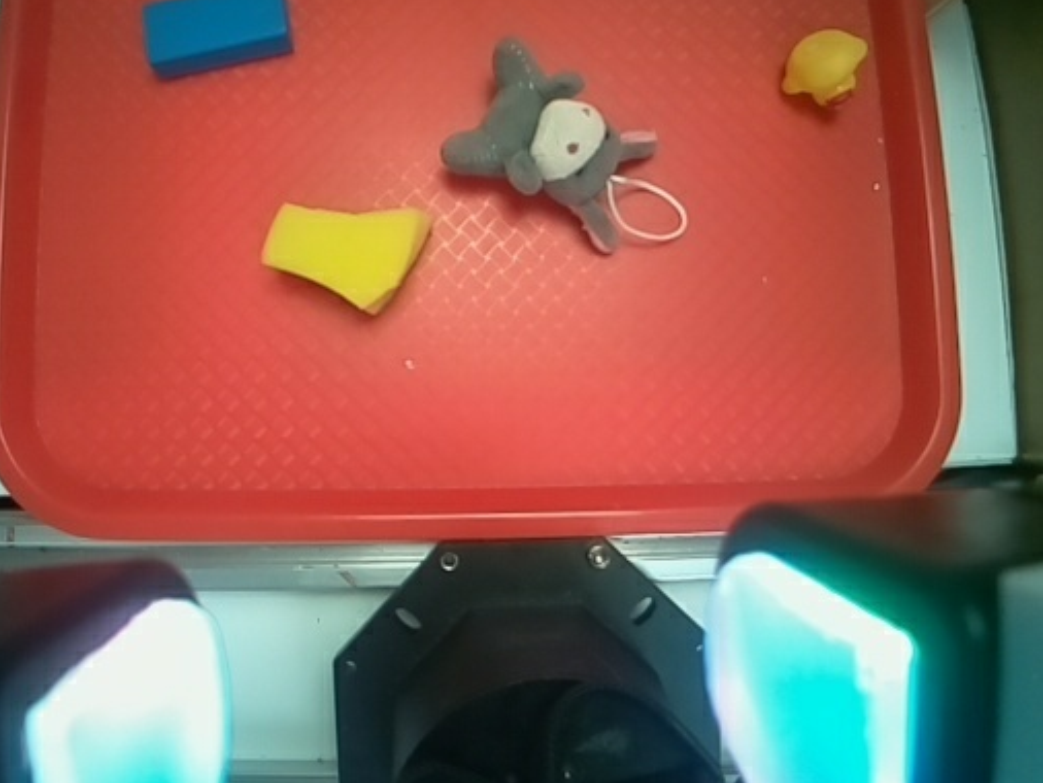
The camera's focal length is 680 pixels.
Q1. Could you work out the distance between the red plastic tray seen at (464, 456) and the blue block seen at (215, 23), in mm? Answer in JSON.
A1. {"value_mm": 216}

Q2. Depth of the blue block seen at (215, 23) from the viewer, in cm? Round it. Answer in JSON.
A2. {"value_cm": 29}

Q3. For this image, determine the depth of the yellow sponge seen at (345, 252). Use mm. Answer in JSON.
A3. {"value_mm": 281}

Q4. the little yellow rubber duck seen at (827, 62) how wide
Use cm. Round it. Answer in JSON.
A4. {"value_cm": 3}

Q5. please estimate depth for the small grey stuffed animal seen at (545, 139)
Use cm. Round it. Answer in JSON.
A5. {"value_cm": 28}

